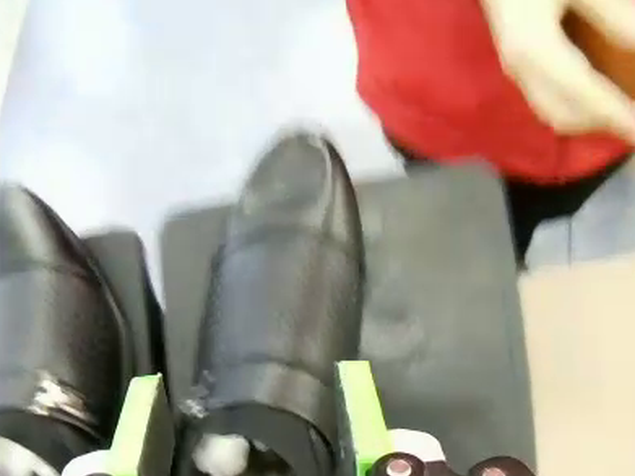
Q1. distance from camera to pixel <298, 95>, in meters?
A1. 1.722 m

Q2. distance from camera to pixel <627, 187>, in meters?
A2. 1.436 m

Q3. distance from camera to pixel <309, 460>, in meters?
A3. 0.246 m

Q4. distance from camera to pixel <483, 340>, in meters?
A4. 0.326 m

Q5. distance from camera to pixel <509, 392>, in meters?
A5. 0.320 m

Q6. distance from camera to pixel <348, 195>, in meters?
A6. 0.322 m

